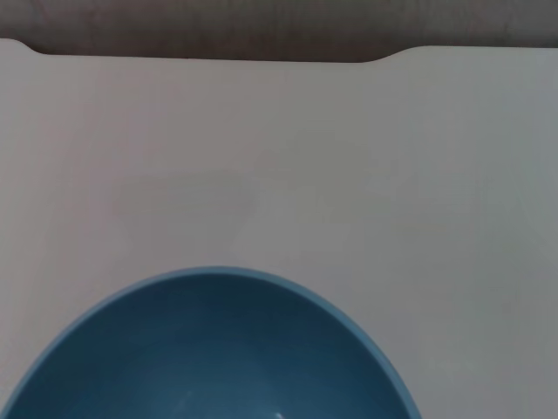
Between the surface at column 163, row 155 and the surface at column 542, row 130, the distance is 29.9cm.
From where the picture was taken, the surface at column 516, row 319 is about 31.9cm away.
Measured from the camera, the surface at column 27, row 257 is 38.3cm away.
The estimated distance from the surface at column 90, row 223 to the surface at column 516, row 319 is 29.9cm.
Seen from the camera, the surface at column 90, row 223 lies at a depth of 39.6cm.
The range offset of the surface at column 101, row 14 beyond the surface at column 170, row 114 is 8.3cm.
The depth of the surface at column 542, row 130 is 40.9cm.
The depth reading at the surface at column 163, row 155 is 43.3cm.
